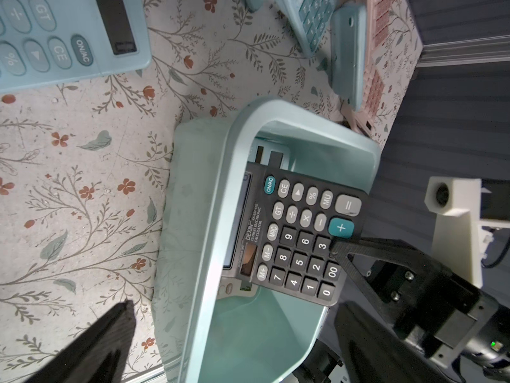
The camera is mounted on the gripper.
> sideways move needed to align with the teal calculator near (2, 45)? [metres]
left by 0.148
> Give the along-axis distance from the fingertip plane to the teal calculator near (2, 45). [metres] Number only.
0.100
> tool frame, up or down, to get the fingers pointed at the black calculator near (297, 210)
down
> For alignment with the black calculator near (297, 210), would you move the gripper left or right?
right
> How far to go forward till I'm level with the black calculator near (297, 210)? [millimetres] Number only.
120
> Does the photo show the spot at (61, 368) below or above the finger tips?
below
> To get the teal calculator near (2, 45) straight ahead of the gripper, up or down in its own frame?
up
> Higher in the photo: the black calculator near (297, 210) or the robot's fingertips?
the black calculator near (297, 210)
